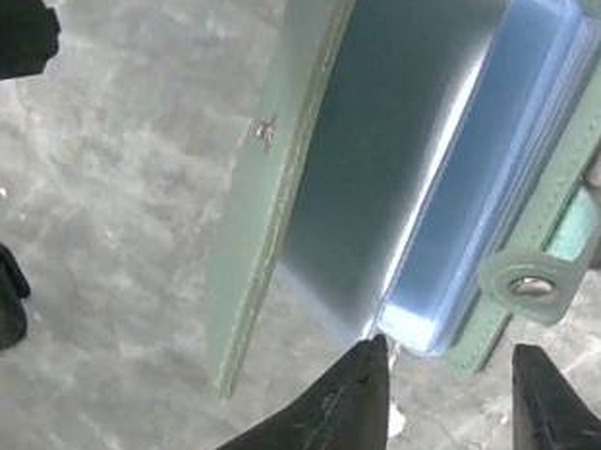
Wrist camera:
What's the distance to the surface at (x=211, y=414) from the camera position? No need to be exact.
279 millimeters
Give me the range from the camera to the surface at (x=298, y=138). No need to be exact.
150 millimeters
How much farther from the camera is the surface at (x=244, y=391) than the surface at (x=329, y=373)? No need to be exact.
143 millimeters
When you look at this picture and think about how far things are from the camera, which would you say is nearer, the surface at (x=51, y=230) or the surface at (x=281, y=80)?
the surface at (x=281, y=80)
